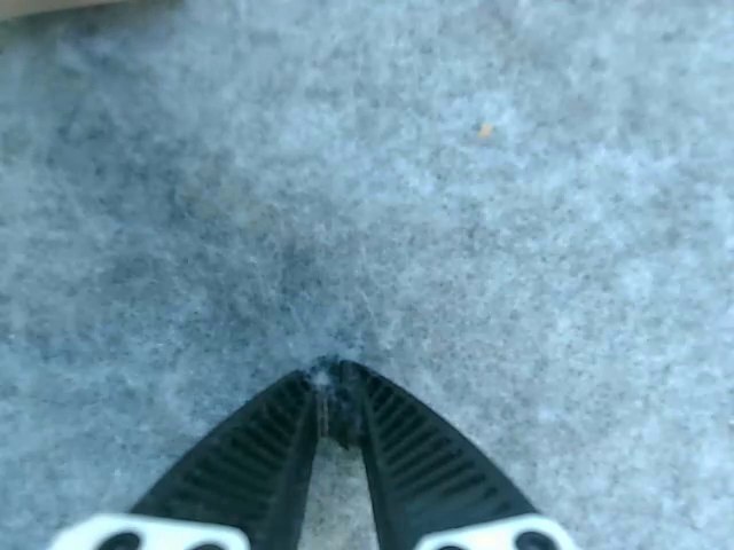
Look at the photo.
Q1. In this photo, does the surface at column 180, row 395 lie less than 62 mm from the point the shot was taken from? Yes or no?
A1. No

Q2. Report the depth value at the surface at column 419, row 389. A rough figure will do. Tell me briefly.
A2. Close to 119 mm.

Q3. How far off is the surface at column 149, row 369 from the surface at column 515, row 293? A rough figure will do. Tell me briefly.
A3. About 85 mm apart.

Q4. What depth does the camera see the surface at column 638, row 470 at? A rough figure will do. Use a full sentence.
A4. The camera is 120 mm from the surface at column 638, row 470.

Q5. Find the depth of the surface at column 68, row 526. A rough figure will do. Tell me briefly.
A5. Approximately 123 mm.

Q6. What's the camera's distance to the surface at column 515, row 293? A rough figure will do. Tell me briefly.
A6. 116 mm.

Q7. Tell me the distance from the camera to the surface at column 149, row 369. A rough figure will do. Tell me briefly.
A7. Around 119 mm.

